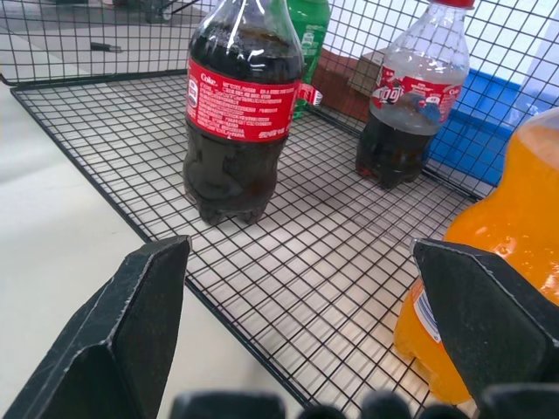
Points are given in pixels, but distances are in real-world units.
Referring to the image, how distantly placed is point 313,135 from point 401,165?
0.400ft

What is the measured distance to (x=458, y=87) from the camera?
0.273 metres

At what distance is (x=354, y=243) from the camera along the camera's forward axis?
0.265 metres

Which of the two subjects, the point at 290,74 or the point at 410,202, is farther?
the point at 410,202

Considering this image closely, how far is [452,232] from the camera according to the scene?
158 millimetres

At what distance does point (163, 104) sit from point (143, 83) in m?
0.057

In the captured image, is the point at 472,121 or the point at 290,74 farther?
the point at 472,121

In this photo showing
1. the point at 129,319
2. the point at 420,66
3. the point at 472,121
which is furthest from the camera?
the point at 472,121

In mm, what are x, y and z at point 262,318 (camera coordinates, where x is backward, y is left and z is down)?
(-198, 8, 63)

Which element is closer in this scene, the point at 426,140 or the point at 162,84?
the point at 426,140

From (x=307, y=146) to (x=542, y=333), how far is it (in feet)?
1.067

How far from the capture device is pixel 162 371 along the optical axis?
0.074m

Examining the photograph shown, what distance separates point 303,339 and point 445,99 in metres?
0.216

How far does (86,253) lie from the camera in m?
0.209

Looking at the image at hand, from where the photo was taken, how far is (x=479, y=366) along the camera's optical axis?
2.92 inches

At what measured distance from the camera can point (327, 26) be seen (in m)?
0.341

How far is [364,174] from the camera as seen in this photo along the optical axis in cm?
33.5

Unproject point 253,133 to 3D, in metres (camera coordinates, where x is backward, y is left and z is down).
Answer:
(-0.192, 0.012, -0.043)

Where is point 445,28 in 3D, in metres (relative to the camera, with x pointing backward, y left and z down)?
(-0.255, -0.127, -0.136)

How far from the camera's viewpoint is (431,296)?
92mm

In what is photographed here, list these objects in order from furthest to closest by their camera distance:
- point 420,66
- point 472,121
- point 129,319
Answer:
point 472,121, point 420,66, point 129,319

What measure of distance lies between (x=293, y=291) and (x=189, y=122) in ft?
0.399

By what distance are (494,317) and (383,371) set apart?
13.8cm
